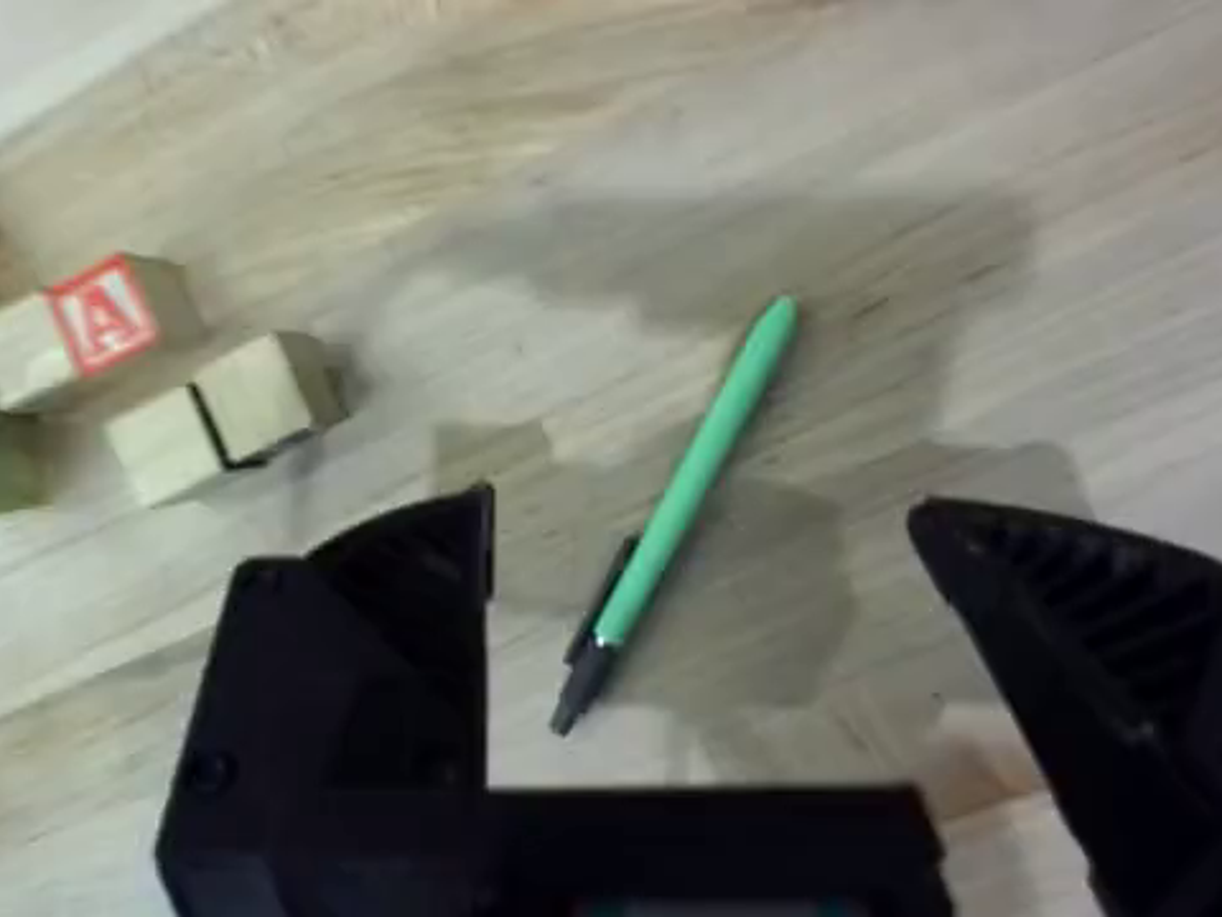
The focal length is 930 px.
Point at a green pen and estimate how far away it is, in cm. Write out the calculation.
Pixel: (645, 556)
Endpoints: (553, 727), (787, 298)
Span in pixels = sqrt((787 - 553)^2 + (727 - 298)^2) = 489 px
True span: about 14.3 cm
Distance = focal length * true span / span in pixels = 930 * 14.3 / 489 = 27.2 cm
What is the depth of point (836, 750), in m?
0.272
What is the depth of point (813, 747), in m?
0.274
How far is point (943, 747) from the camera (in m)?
0.267
